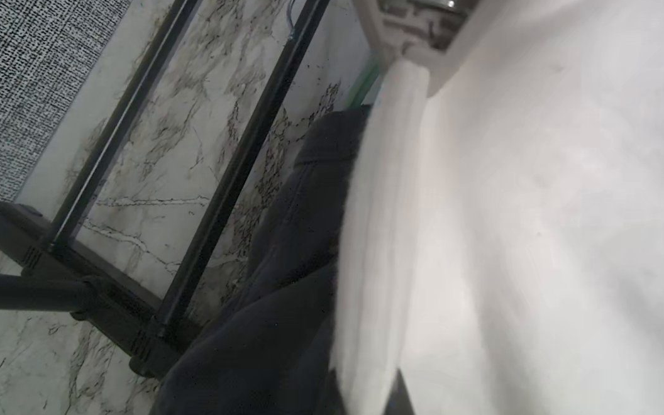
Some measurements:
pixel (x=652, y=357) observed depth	9.6cm.
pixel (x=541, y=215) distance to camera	10.0cm.
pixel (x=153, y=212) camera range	39.9cm.
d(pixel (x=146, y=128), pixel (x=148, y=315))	17.9cm.
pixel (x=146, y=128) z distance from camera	42.6cm.
